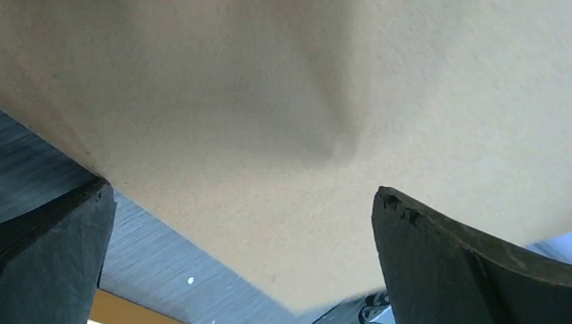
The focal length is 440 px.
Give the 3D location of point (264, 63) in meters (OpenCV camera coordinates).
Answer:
(-0.007, -0.030, 0.132)

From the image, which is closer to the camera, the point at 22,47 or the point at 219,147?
the point at 22,47

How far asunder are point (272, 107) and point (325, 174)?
59 mm

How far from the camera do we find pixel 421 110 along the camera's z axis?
0.197m

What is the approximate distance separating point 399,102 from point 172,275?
0.128m

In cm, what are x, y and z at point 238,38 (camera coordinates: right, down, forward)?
(-1.3, -3.4, 12.0)

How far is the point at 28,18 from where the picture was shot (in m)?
0.089

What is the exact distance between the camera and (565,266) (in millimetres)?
86

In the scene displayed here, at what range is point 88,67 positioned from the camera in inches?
4.14

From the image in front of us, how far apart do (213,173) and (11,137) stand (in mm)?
68

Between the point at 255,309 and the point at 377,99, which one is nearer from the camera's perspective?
the point at 377,99

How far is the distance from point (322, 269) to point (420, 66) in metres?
0.165

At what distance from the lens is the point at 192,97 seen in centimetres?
12.8

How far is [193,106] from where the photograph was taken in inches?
5.17

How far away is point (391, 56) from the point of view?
16.0cm

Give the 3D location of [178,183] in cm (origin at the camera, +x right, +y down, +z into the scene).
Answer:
(-3.9, 0.8, 15.6)

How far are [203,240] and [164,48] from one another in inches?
4.34

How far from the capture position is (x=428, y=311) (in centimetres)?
10.3

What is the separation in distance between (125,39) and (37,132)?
37 mm

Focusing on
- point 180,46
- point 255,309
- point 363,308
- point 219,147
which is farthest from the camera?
point 363,308

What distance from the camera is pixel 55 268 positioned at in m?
0.102

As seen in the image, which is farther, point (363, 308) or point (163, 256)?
point (363, 308)

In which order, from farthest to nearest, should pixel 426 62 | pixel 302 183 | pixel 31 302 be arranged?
pixel 302 183
pixel 426 62
pixel 31 302
